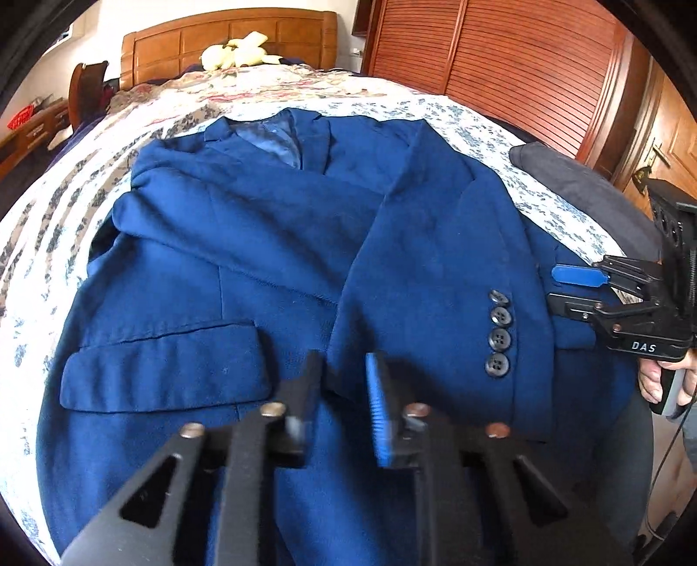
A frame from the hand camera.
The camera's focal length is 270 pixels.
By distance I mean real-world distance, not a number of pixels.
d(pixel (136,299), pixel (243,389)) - 10 centimeters
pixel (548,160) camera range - 37 centimeters
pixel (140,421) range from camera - 8 centimeters
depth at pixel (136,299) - 13 centimeters
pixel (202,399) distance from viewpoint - 10 centimeters
